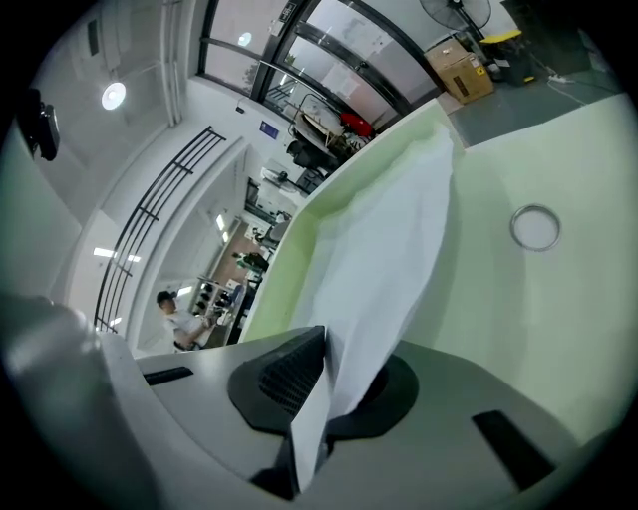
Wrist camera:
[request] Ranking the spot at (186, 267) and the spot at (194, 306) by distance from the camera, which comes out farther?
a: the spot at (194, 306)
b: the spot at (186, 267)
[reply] b: the spot at (186, 267)
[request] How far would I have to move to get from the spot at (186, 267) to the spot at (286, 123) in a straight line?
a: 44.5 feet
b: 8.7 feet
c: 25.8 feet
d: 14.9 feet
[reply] d: 14.9 feet
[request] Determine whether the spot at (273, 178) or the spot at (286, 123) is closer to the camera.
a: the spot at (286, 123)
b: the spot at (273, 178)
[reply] a: the spot at (286, 123)
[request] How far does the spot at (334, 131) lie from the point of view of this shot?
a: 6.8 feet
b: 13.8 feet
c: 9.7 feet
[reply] a: 6.8 feet
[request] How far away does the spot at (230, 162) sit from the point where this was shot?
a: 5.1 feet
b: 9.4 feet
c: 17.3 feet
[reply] b: 9.4 feet
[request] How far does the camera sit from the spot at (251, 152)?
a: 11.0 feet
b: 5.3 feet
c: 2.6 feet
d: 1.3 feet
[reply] a: 11.0 feet
